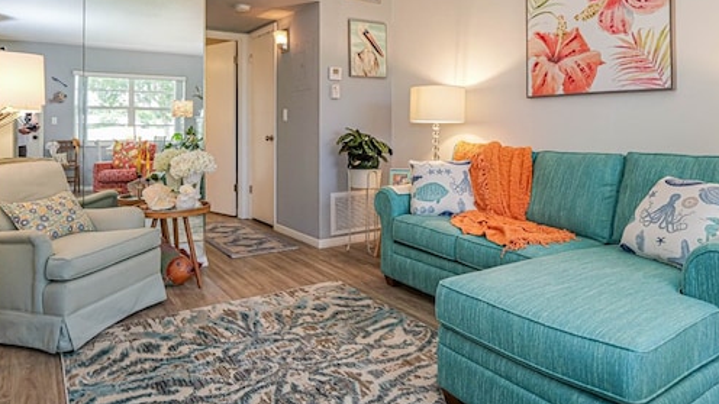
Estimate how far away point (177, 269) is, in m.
3.210
